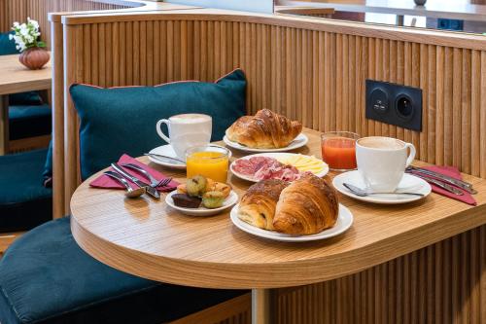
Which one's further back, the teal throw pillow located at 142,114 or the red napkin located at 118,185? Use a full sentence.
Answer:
Depth comparison of the teal throw pillow located at 142,114 and the red napkin located at 118,185: the farther is the teal throw pillow.
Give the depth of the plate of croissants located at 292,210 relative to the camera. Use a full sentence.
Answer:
The estimated depth of the plate of croissants located at 292,210 from the camera is 1.75 metres.
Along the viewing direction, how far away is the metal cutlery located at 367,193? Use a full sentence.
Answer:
The camera is separated from the metal cutlery located at 367,193 by 1.94 metres.
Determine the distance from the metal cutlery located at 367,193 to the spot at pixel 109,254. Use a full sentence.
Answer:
The real-world distance between the metal cutlery located at 367,193 and the spot at pixel 109,254 is approximately 0.49 metres.
